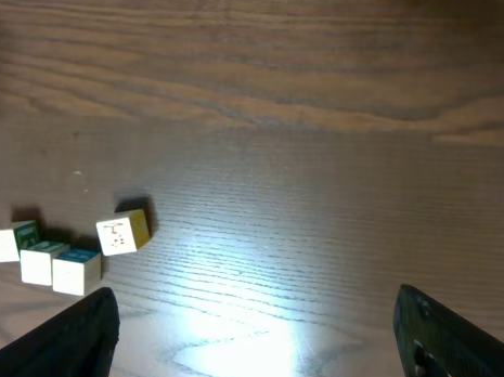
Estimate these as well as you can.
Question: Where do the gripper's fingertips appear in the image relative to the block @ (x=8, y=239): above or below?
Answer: below

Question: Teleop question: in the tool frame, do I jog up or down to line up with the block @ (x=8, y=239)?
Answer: down

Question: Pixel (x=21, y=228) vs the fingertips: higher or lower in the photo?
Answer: higher

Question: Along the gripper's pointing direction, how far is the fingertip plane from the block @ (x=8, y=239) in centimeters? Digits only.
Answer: 18.8

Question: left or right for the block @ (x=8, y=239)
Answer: left

